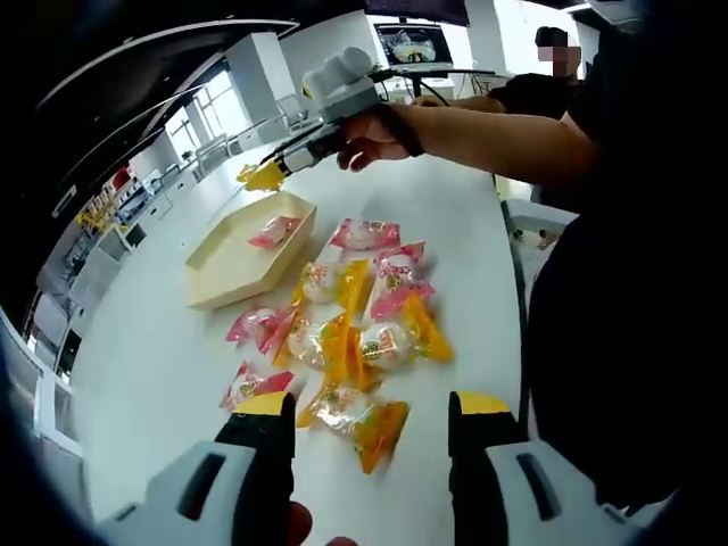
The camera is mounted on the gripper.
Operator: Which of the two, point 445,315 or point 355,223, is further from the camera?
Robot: The farther one is point 355,223.
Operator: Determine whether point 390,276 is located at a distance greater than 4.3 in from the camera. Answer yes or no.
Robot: yes
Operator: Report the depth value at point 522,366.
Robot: 5.3 in from the camera.
